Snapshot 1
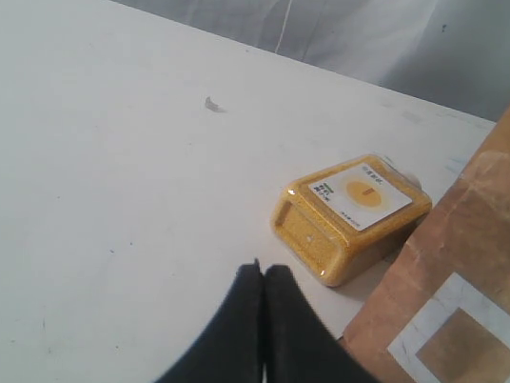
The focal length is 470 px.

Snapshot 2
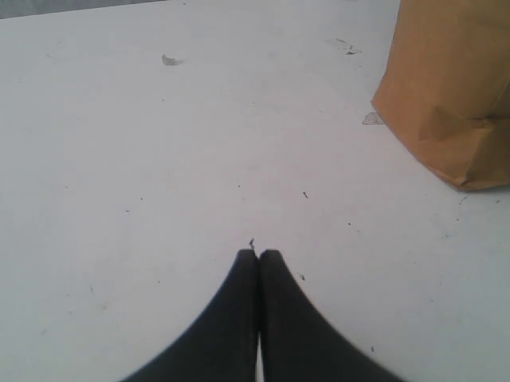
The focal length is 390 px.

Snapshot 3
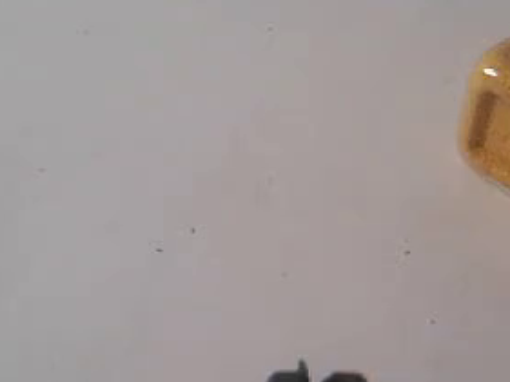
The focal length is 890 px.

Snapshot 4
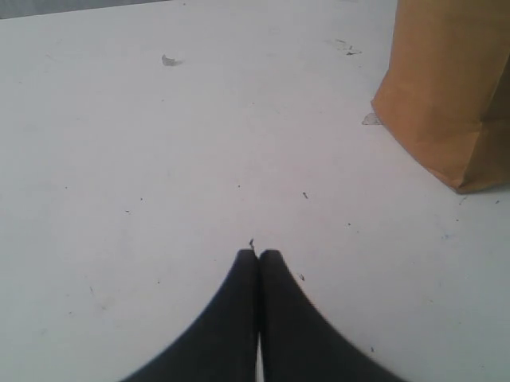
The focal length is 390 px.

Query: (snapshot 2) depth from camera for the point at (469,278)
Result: 264 mm.
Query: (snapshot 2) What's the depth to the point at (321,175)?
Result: 341 mm.
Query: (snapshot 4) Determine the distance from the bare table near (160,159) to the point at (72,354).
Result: 178 mm.
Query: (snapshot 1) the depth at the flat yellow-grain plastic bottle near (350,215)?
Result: 373 mm.
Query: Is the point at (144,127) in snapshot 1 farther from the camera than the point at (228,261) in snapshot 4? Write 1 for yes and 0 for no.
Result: 1
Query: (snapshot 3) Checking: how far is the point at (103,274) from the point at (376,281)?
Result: 98 mm.
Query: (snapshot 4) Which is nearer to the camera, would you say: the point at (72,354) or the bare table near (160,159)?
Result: The point at (72,354).
